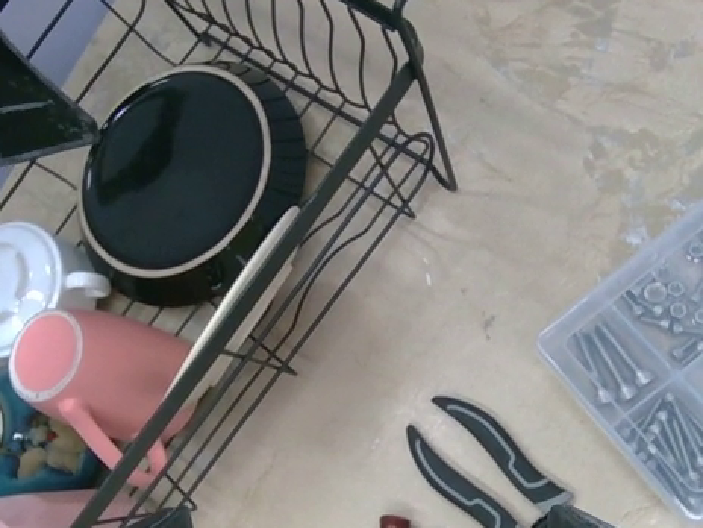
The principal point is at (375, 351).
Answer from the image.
[request] Tell me where the pink mug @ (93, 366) is, measured from the fingertips: x, y, z in centimetres, camera axes x right, y down, z forward.
[reply] (-16.5, -2.7, 24.3)
[request] In centimetres, how far is the white cup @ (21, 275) from the fingertips along x, y and z, given camera axes x right, y down, z forward? Positive values mean it lies in that axis's positive direction from the fingertips.
[reply] (-26.1, -9.2, 34.1)
